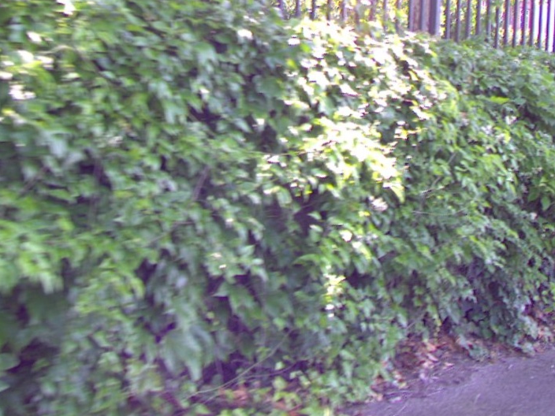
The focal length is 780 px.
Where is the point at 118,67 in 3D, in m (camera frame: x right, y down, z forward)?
(-0.57, -0.49, 2.75)

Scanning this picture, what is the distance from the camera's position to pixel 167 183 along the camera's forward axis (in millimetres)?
3013

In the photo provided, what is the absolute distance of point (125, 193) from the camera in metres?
2.76

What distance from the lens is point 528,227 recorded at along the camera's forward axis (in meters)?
4.85

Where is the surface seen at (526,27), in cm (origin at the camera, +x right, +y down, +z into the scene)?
(185, -130, 597)

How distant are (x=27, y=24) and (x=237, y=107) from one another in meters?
1.03

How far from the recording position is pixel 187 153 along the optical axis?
9.96ft

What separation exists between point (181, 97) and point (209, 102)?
23cm

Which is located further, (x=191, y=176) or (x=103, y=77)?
(x=191, y=176)

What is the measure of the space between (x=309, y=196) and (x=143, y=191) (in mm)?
974

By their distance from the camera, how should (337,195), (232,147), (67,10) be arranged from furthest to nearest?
(337,195) > (232,147) > (67,10)

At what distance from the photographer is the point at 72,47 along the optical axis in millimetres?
2616

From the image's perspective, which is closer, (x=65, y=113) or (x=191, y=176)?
(x=65, y=113)

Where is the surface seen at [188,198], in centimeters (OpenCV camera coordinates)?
(-35, -4, 309)

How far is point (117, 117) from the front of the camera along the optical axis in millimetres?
2735

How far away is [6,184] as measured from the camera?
7.98 ft

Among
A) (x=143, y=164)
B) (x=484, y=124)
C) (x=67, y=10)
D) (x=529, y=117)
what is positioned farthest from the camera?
(x=529, y=117)

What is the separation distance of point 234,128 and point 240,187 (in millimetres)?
617

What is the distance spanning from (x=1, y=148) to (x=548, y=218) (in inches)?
152

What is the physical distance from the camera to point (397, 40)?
4.38m

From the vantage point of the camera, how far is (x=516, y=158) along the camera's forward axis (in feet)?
15.6

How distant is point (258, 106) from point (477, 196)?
4.98 ft

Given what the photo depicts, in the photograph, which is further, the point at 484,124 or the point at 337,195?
the point at 484,124
